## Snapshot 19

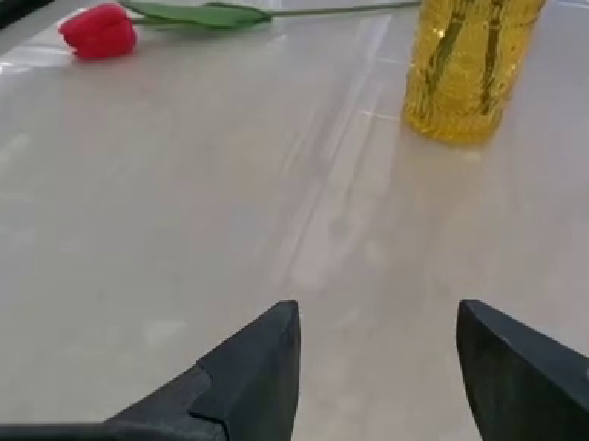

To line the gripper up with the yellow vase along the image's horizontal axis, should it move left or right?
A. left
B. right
B
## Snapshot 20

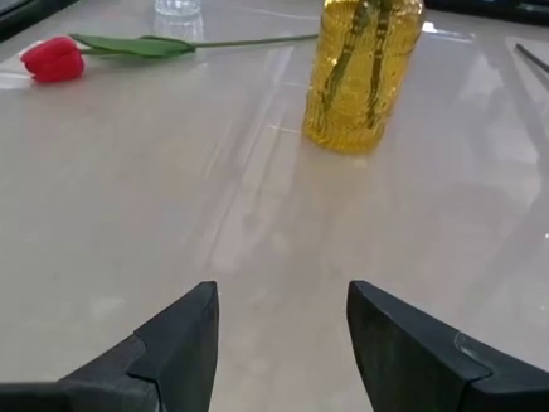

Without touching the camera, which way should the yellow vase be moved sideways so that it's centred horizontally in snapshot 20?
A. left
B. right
A
